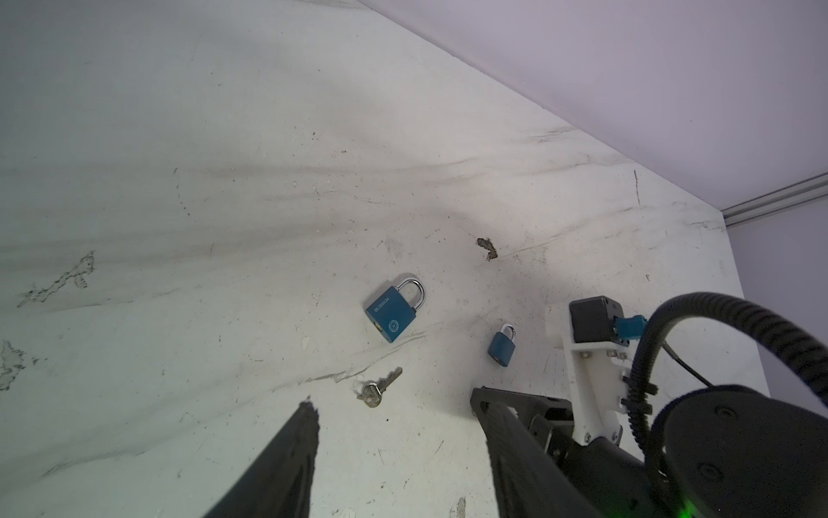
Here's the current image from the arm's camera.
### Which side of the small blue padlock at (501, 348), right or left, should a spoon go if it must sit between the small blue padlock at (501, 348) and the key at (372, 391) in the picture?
left

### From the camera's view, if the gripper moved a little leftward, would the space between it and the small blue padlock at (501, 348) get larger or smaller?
larger

